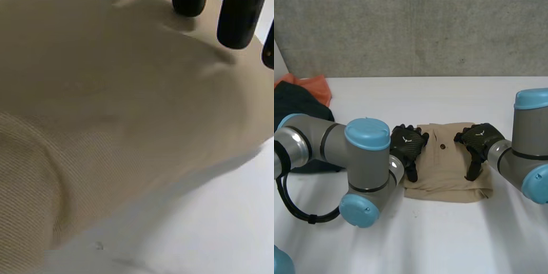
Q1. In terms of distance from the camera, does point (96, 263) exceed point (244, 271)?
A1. No

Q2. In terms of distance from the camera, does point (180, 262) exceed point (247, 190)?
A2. No

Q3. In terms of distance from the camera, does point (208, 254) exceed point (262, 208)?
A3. No

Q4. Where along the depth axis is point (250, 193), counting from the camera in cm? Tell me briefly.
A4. The camera is 22.8 centimetres from point (250, 193).

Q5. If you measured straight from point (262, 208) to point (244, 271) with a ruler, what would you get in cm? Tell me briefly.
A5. About 4.8 centimetres apart.

